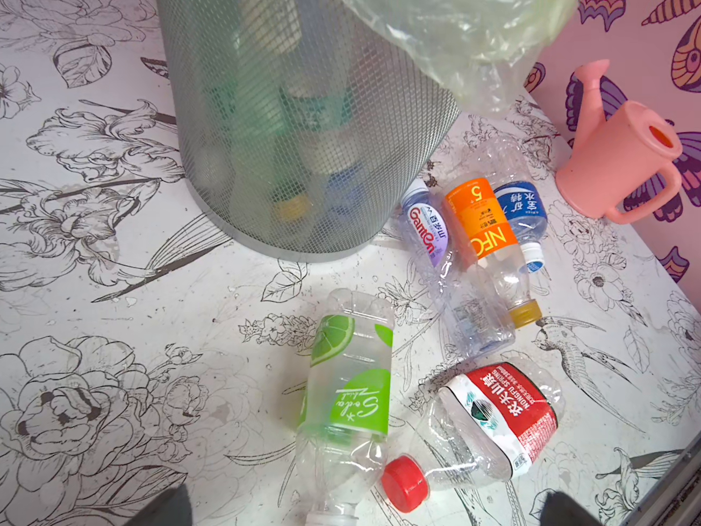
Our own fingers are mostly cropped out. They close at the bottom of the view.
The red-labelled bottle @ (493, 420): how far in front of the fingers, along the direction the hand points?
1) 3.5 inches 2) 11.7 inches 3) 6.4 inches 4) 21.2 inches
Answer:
3) 6.4 inches
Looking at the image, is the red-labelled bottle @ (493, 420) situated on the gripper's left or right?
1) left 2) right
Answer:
2) right
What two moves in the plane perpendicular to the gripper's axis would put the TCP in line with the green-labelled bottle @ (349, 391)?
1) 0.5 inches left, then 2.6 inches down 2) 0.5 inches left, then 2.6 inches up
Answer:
1) 0.5 inches left, then 2.6 inches down
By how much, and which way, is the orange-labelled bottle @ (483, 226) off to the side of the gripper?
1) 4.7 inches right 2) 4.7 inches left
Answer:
1) 4.7 inches right
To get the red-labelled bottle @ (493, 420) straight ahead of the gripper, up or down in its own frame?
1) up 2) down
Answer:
2) down
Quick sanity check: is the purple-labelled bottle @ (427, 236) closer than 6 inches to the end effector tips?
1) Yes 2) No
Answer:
2) No
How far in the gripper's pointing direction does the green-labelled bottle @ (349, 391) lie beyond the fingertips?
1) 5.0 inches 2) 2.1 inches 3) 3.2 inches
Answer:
1) 5.0 inches
